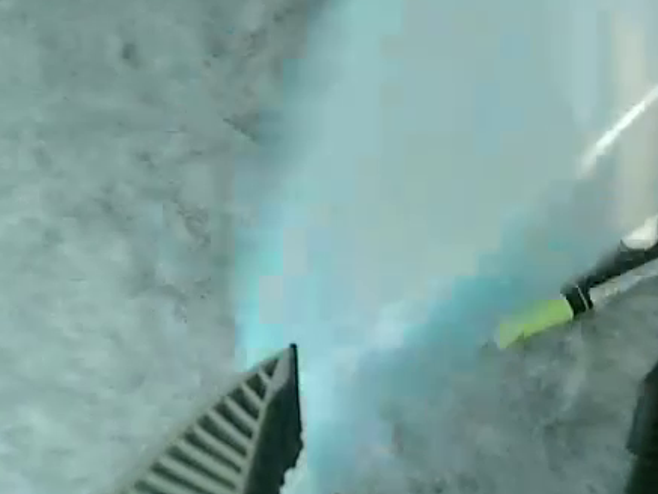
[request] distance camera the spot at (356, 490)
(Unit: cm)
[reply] 22.1 centimetres
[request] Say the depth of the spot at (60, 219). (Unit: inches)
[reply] 9.3 inches
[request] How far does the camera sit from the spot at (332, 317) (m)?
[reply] 0.216 metres
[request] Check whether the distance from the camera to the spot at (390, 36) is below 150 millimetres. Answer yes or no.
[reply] no
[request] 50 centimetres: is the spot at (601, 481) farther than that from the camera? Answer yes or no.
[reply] no
